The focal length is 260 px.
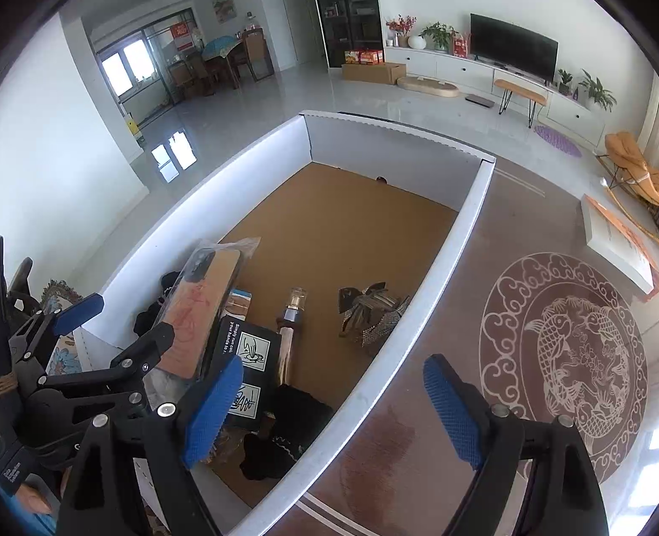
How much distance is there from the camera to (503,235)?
306 millimetres

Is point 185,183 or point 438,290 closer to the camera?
point 438,290

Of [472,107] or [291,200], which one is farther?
[472,107]

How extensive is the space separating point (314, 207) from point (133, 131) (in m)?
3.821

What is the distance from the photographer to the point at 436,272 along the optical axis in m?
0.176

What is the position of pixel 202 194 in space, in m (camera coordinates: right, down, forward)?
(-0.165, -0.098, 0.300)

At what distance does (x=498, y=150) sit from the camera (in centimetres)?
133.5

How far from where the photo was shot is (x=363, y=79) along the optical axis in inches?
90.14

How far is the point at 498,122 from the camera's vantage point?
1.562 metres

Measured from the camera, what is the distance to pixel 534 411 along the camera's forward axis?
0.176 metres

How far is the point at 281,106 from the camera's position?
2.219m

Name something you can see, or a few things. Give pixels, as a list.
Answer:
- fish medallion [579,350]
- flat white box [617,245]

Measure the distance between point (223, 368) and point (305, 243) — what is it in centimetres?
25.4

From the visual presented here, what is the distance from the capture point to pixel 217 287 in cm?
25.5

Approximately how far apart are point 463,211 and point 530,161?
1.743m

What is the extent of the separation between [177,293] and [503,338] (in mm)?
364

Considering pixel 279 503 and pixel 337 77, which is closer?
pixel 279 503

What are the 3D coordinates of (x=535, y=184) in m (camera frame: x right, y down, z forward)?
(0.391, -0.168, 0.362)
